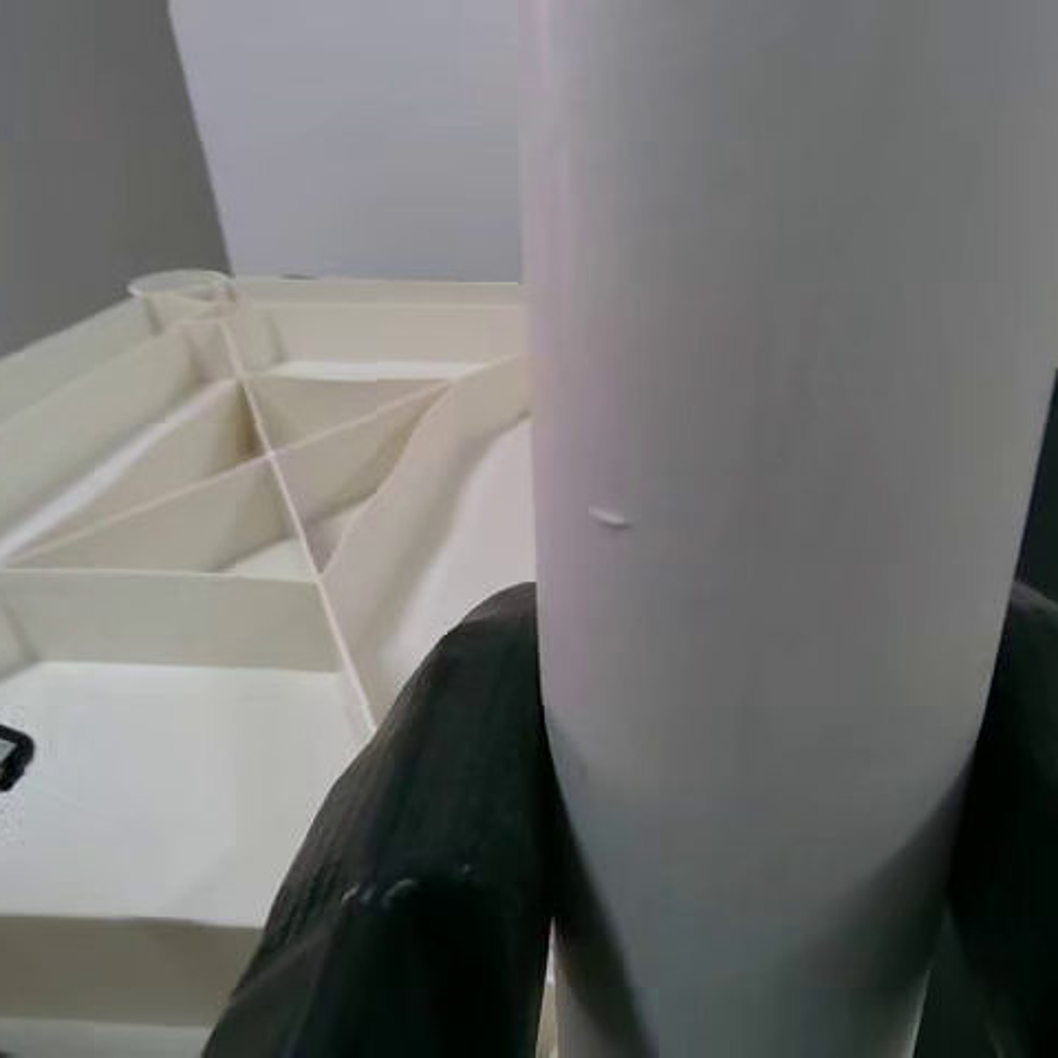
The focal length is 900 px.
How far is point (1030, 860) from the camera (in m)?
0.062
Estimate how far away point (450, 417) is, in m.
0.387
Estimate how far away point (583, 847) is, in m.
0.068
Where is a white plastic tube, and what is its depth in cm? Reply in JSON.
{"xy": [803, 208], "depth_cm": 5.1}
